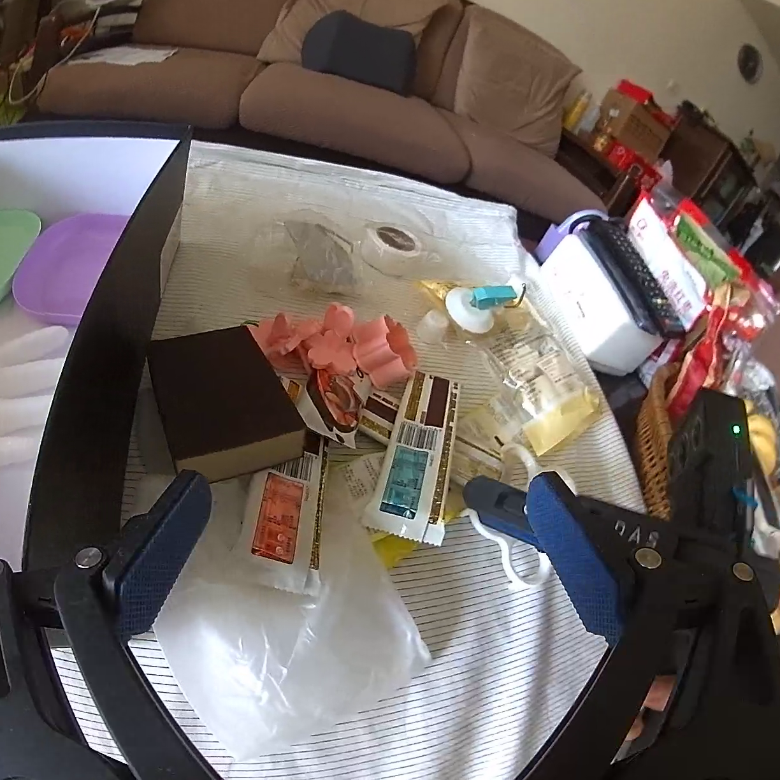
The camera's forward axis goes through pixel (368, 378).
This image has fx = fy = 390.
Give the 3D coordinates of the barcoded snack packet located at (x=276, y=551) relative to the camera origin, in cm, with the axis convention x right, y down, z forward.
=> (-4.2, 8.7, 16.5)
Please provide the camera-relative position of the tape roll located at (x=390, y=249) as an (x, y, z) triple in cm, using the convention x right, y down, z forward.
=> (2.3, -11.2, 37.9)
